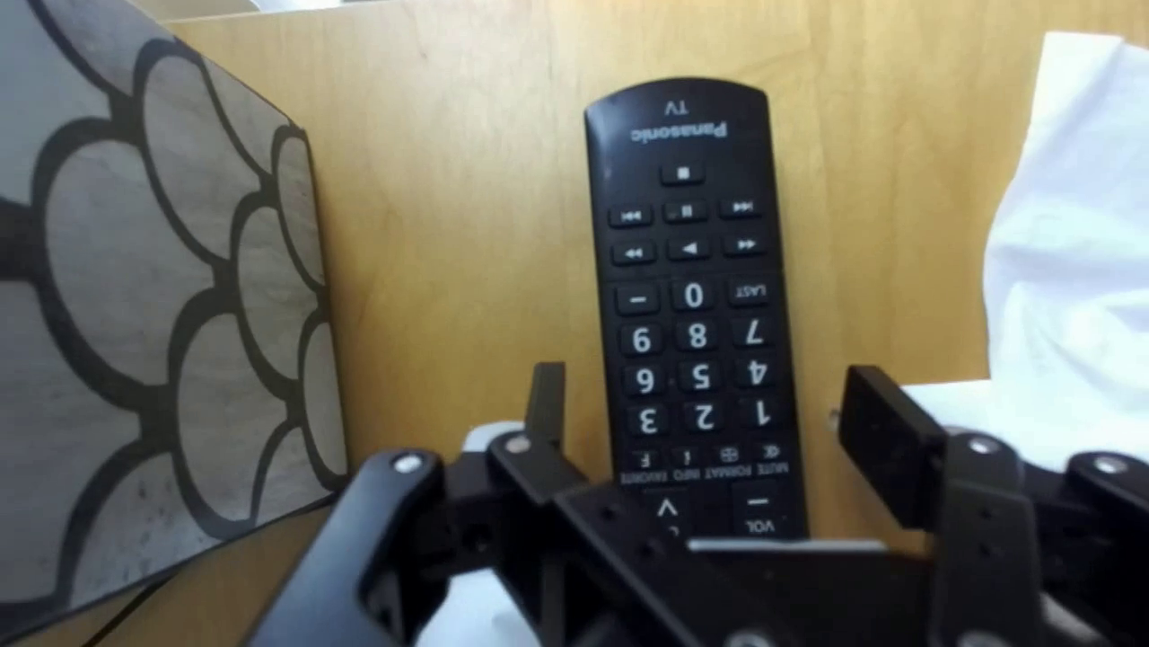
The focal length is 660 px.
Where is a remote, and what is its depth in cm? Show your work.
Position in the image: (684, 194)
Edge pixels: (600, 320), (785, 303)
Span in the image = sqrt((785 - 600)**2 + (320 - 303)**2) = 186 px
Physical span ~ 4.8 cm
Depth = focal length * physical span / span in the image = 660 * 4.8 / 186 = 17.0 cm
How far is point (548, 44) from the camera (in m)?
0.202
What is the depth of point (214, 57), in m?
0.206
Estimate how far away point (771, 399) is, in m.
0.169
